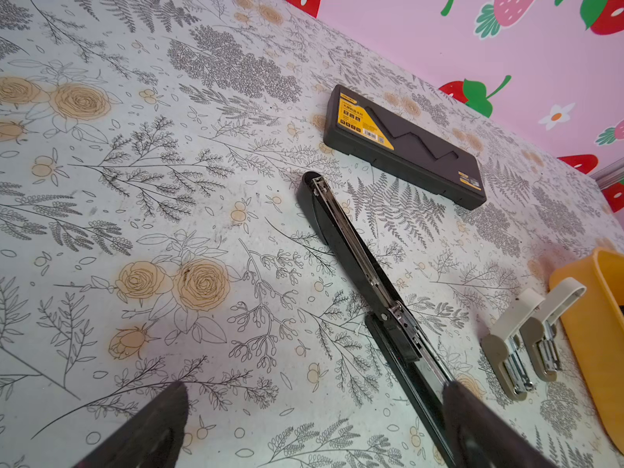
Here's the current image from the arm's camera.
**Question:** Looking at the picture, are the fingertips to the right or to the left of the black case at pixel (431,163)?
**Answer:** left

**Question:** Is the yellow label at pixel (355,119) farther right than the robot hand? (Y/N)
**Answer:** Y

